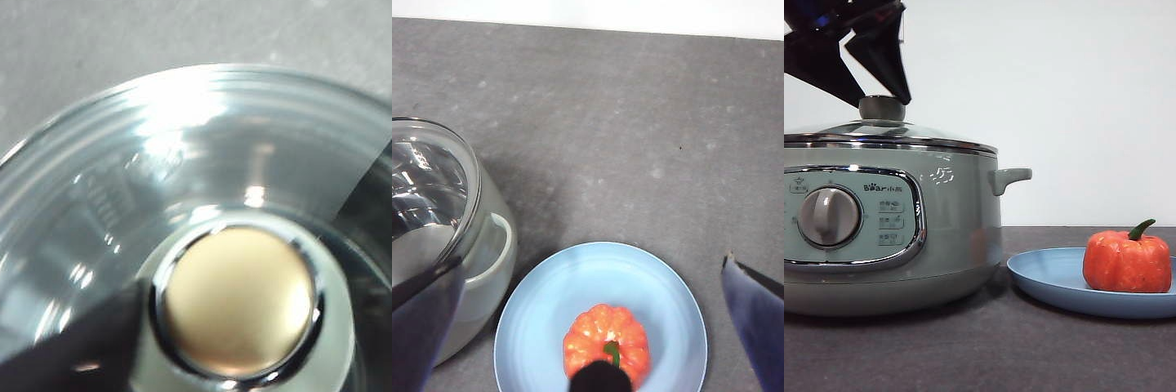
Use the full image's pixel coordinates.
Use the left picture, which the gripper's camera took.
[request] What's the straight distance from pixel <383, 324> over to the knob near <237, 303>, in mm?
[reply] Approx. 35 mm.
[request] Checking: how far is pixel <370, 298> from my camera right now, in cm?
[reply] Approx. 12 cm.
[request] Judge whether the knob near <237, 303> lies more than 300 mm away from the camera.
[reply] No.
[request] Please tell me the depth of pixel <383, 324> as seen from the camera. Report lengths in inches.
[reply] Approx. 4 in.
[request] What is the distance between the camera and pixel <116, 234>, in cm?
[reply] Approx. 24 cm.
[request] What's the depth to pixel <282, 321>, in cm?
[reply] Approx. 12 cm.
